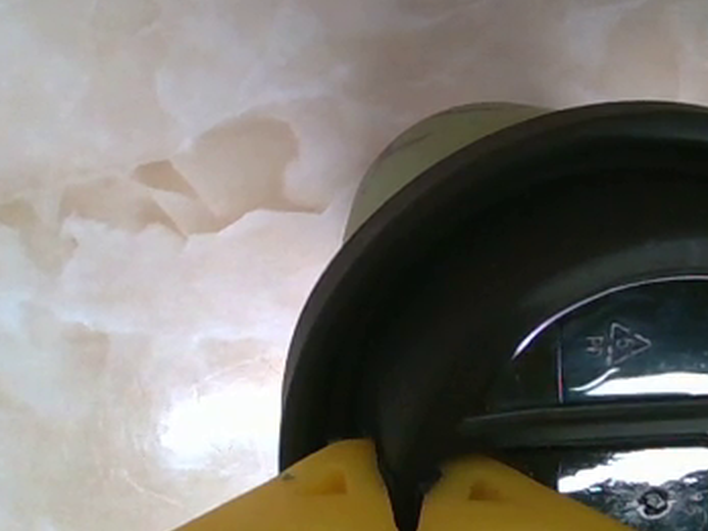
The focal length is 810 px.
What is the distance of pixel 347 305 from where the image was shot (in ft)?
0.302

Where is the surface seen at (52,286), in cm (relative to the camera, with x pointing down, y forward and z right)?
(0.5, 20.7, -7.6)

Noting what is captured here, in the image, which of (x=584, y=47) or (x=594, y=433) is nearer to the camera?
(x=594, y=433)

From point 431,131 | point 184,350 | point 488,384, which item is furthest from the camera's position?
point 184,350

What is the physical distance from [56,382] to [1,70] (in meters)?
0.080

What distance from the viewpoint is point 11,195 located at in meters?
0.199

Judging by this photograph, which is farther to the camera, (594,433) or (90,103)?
(90,103)

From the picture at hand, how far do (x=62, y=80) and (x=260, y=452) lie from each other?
0.358 feet

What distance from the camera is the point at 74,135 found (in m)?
0.194

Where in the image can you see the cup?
[447,139]

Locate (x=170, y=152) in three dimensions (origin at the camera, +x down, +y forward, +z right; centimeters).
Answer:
(-2.8, 19.6, -4.4)

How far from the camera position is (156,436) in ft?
0.727

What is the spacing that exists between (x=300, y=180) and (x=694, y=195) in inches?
4.96

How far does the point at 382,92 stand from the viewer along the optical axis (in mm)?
193

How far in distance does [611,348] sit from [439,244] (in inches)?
0.85

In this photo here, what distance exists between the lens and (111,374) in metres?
0.215

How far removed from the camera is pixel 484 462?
0.291 ft

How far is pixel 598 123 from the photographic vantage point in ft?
0.283
